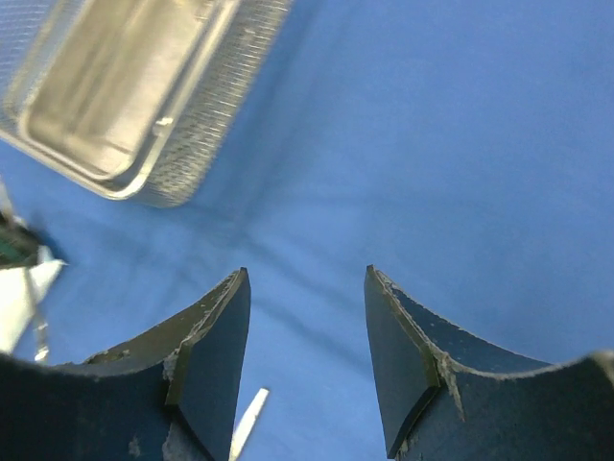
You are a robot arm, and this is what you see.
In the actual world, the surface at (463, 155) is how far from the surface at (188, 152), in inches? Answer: Just about 8.1 inches.
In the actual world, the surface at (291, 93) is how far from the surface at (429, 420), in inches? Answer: Just about 12.6 inches.
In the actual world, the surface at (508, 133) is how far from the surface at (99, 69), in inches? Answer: Just about 15.6 inches.
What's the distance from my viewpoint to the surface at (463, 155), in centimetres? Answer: I'd estimate 28.6 centimetres.
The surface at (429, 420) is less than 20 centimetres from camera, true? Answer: yes
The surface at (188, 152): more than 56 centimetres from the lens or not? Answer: no
